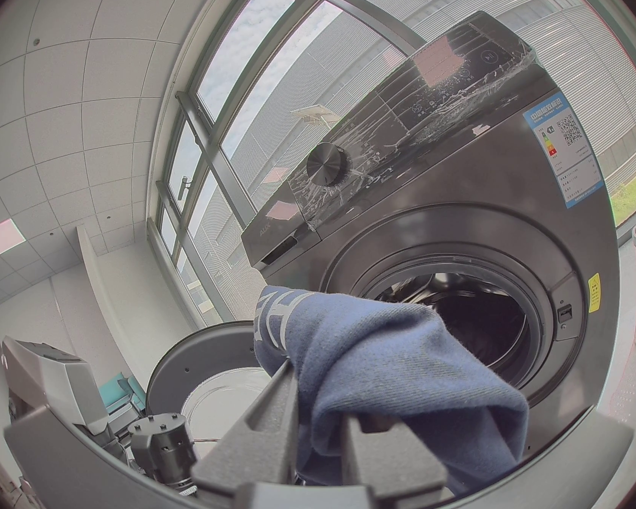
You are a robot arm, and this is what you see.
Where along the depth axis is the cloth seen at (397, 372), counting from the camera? 5.4 cm
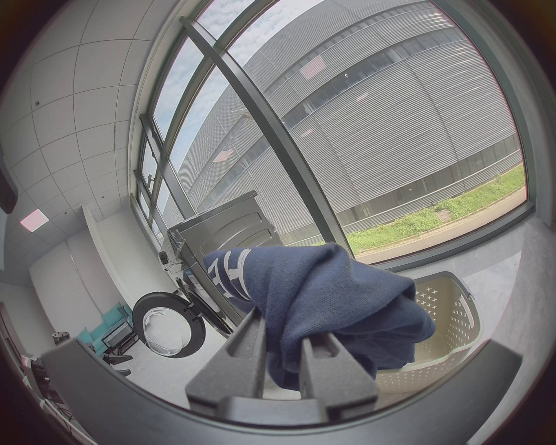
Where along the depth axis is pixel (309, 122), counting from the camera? 73.4 cm
